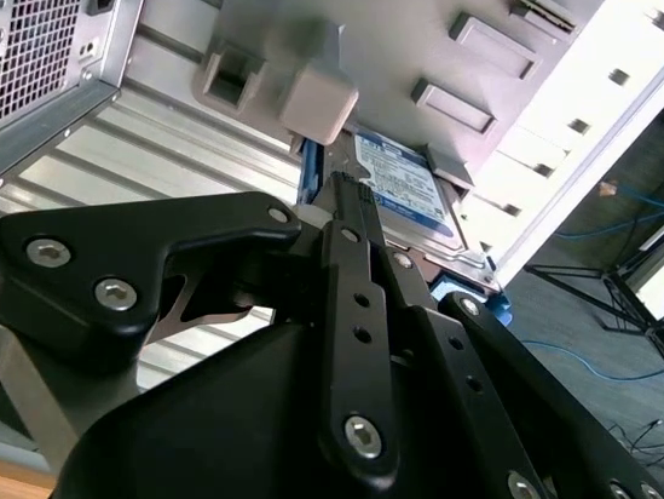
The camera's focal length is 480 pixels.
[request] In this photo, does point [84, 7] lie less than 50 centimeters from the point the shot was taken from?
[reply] Yes.
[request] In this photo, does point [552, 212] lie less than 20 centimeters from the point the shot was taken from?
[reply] No.
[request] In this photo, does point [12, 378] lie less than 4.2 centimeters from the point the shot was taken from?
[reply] No.
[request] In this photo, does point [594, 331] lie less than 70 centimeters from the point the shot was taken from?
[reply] No.
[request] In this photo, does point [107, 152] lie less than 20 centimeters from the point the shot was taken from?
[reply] No.
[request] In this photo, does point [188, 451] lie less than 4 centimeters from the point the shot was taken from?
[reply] No.
